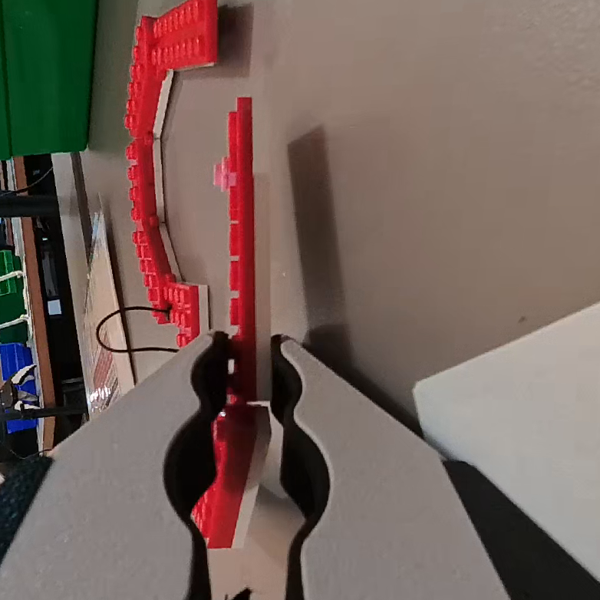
The front-to-back separation from the spot at pixel (269, 73) back to the spot at pixel (17, 43) is 0.19 metres.
Judging by eye, the spot at pixel (595, 168) is 0.08 metres from the camera.
The spot at pixel (466, 300) lies at roughly 0.10 metres from the camera.
